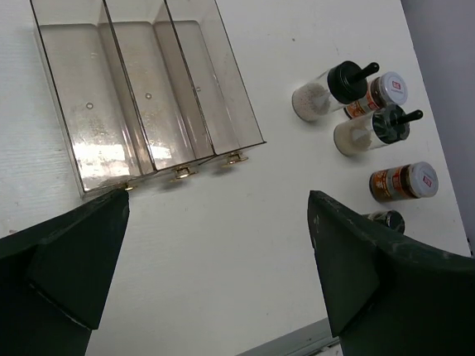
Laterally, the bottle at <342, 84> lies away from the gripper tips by 17 cm right.
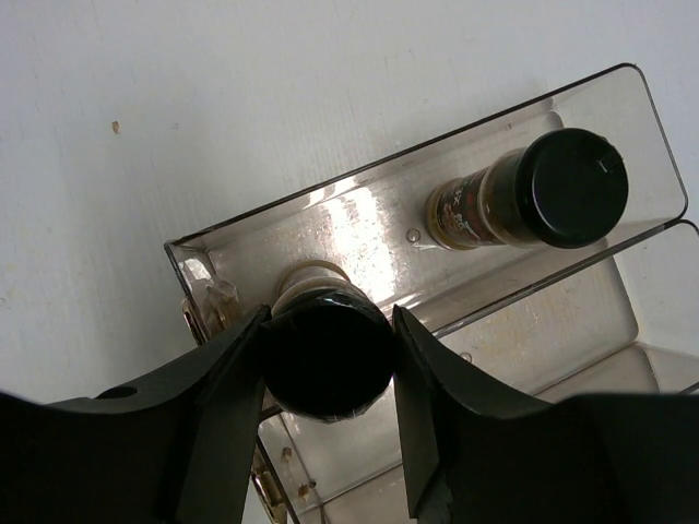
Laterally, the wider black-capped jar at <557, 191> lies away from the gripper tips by 8 cm right.
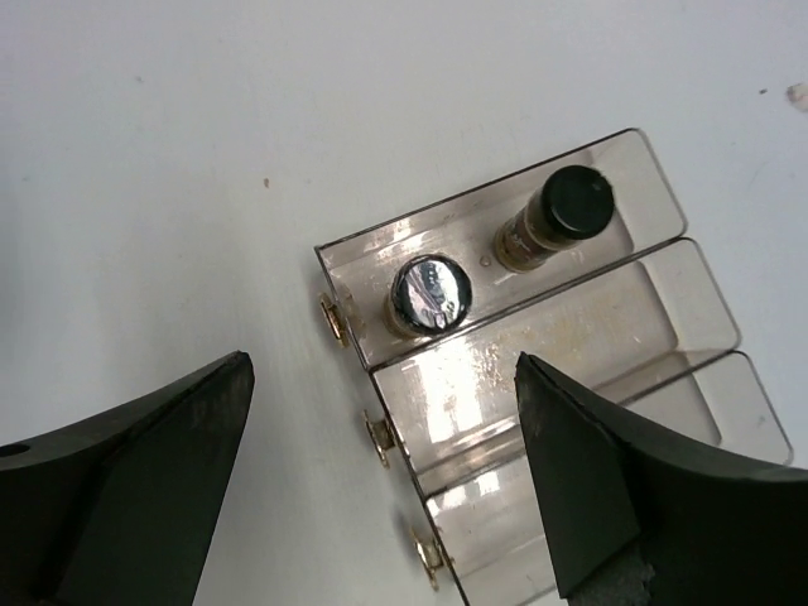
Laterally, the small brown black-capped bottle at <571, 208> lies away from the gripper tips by 9 cm right.
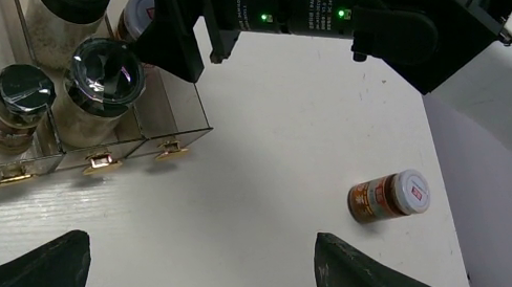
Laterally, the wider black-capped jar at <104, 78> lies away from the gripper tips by 8 cm left.
